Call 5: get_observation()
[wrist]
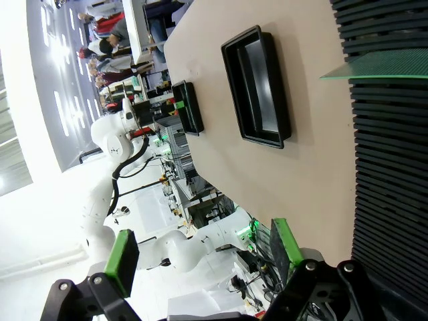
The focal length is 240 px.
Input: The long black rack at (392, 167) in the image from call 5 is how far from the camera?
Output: 19.9 cm
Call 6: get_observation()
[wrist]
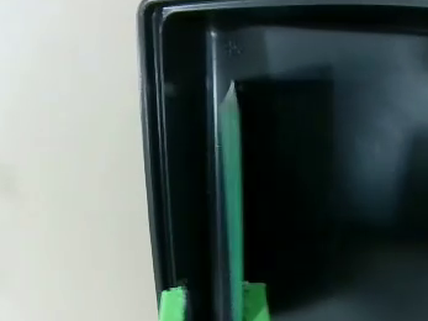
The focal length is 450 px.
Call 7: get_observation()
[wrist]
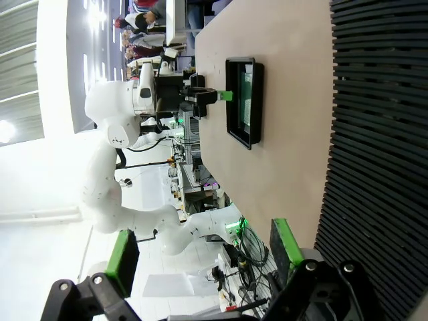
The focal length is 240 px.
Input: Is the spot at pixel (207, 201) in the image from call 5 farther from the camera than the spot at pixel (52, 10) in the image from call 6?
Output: yes
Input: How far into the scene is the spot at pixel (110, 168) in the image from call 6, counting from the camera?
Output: 24.5 cm
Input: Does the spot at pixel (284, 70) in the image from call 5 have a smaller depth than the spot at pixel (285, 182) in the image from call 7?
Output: yes
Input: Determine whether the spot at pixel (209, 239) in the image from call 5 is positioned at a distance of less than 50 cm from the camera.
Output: no
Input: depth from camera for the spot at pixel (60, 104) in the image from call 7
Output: 340.5 cm
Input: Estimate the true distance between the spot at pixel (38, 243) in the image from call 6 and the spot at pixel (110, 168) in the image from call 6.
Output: 12.7 cm
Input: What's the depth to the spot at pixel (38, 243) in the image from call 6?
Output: 32.6 cm
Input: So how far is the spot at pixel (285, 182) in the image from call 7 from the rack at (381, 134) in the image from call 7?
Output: 24.9 cm
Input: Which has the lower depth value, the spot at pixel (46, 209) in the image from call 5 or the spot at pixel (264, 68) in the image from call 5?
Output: the spot at pixel (264, 68) in the image from call 5
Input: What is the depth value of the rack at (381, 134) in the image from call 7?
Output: 19.3 cm
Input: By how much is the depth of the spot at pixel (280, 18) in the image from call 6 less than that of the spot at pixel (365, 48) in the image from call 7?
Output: 3.3 cm
